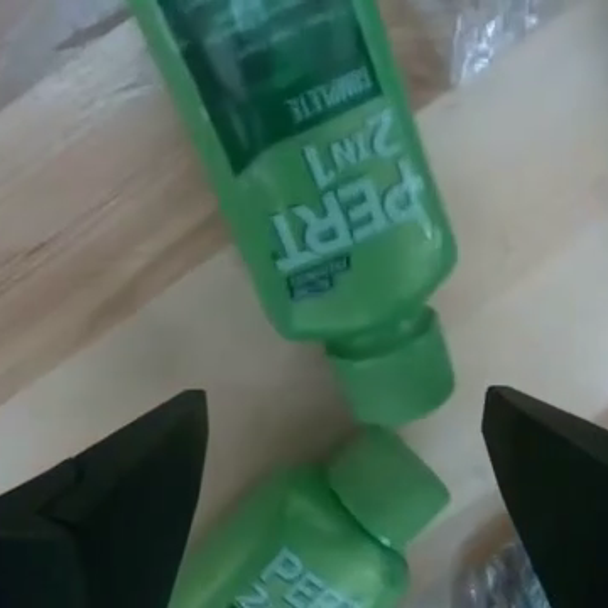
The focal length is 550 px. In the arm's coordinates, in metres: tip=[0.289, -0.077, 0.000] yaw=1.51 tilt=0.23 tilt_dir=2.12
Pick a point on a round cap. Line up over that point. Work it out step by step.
Round cap: pixel (390, 490)
Spot straight below the gripper: (353, 405)
Gap right in the image ≈ 0.006 m
Gap up in the image ≈ -0.016 m
Image right, in the arm's axes = (cos(yaw), sin(yaw)) = (cos(1.51), sin(1.51)) = (0.061, 0.998)
Image up, in the arm's axes = (-sin(yaw), cos(yaw)) = (-0.998, 0.061)
Move = gap right * image right + gap up * image up = 0.006 * (0.061, 0.998) + (-0.016) * (-0.998, 0.061) = (0.016, 0.005) m
Goal = tip + move = (0.289, -0.077) + (0.016, 0.005) = (0.305, -0.072) m
Distance to move = sqrt(0.016^2 + 0.005^2) = 0.017 m
Lined up already (within 0.02 m)? 0.017 < 0.02, so yes
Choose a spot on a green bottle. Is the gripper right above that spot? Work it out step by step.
Green bottle: pixel (277, 68)
Spot straight below the gripper: (353, 405)
Gap right in the image ≈ -0.017 m
Gap up in the image ≈ 0.059 m
Image right, in the arm's axes = (cos(yaw), sin(yaw)) = (cos(1.51), sin(1.51)) = (0.061, 0.998)
Image up, in the arm's axes = (-sin(yaw), cos(yaw)) = (-0.998, 0.061)
Move = gap right * image right + gap up * image up = -0.017 * (0.061, 0.998) + 0.059 * (-0.998, 0.061) = (-0.060, -0.013) m
Goal = tip + move = (0.289, -0.077) + (-0.060, -0.013) = (0.229, -0.090) m
Distance to move = sqrt((-0.060)^2 + (-0.013)^2) = 0.061 m
Lined up (within 0.02 m)? 0.061 >= 0.02, so no
